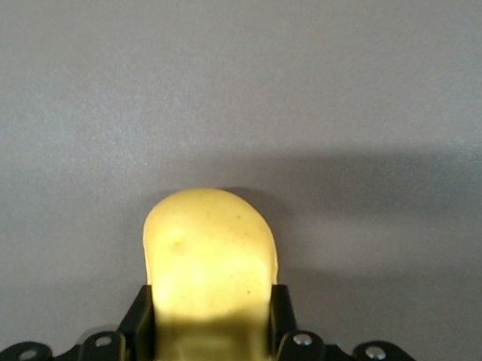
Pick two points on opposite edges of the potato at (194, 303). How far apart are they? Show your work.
Physical size ≈ 4.3 cm
Endpoints: (152, 303), (270, 303)
Size in pixels = 270 - 152 = 118 px
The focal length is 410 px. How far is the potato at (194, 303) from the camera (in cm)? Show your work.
Distance = focal length × physical size / size in pixels = 410 × 4.3 / 118 = 14.9 cm
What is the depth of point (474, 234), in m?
0.173
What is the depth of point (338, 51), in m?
0.174
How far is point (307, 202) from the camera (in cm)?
17.6
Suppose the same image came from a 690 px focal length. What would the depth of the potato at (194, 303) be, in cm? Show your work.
Distance = focal length × physical size / size in pixels = 690 × 4.3 / 118 = 25.1 cm
